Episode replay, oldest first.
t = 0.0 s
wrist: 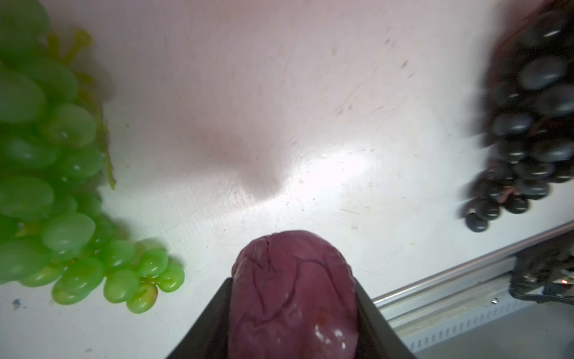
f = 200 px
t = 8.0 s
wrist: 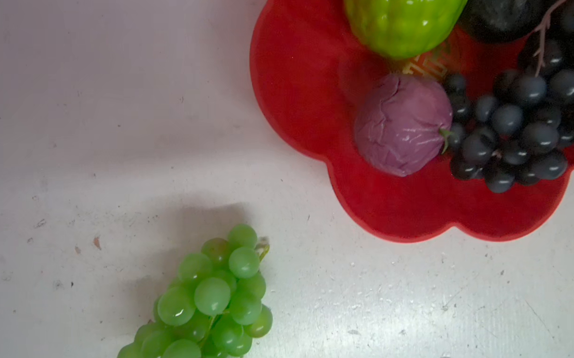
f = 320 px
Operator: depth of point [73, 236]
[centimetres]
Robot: It's about 22.0 centimetres away.
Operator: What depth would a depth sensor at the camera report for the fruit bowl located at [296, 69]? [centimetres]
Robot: Its depth is about 20.4 centimetres.
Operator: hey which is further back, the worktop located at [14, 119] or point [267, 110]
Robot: The worktop located at [14, 119], by depth.
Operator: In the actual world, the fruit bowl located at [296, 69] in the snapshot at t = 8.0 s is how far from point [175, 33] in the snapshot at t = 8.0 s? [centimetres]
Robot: It comes to 8.5 centimetres.
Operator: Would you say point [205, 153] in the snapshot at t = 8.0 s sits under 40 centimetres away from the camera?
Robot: Yes.
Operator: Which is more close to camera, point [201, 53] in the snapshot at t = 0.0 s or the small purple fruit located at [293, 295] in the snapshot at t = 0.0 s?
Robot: Going with the small purple fruit located at [293, 295] in the snapshot at t = 0.0 s.
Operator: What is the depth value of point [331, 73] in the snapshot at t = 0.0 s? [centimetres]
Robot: I'd estimate 13.4 centimetres.
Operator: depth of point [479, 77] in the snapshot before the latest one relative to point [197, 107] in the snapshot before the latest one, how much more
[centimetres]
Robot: Close to 3.0 centimetres.
